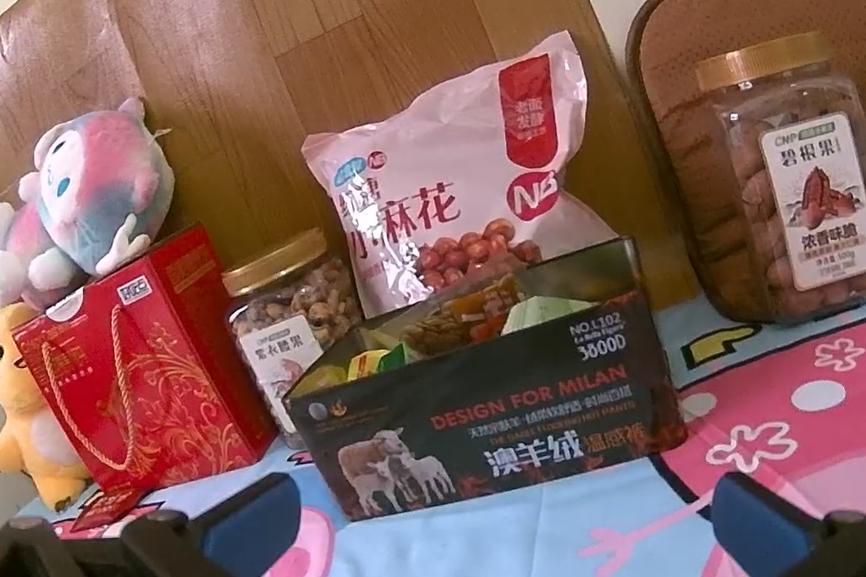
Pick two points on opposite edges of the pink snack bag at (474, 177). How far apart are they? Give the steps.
True size: about 19.6 cm
Opposite edges: (343, 228), (582, 136)
Size in pixels = sqrt((582 - 343)^2 + (228 - 136)^2) = 256 px
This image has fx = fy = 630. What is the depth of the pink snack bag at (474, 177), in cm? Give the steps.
Depth = focal length * true size / size in pixels = 630 * 19.6 / 256 = 48.2 cm
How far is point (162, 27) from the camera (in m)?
0.485
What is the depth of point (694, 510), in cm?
25.8
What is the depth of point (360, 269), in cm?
48.4
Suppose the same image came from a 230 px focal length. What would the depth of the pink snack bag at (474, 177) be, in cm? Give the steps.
Depth = focal length * true size / size in pixels = 230 * 19.6 / 256 = 17.6 cm
